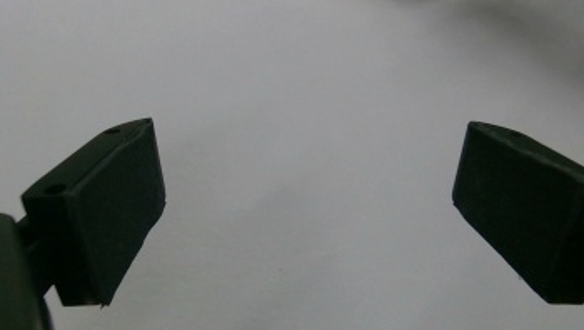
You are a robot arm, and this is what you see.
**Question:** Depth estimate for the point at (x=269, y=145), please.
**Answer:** It's about 24.6 cm away.

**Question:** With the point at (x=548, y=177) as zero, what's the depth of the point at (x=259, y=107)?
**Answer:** The gap is 19.3 cm.

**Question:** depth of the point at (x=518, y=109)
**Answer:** Roughly 30.0 cm from the viewpoint.

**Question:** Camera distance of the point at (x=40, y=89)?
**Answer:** It's 25.0 cm away.

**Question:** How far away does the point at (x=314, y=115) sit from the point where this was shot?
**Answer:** Roughly 26.6 cm from the viewpoint.

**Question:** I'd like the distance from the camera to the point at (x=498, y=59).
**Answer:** Its depth is about 33.3 cm.

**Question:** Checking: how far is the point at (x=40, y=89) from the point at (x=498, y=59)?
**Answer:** About 37.5 cm apart.

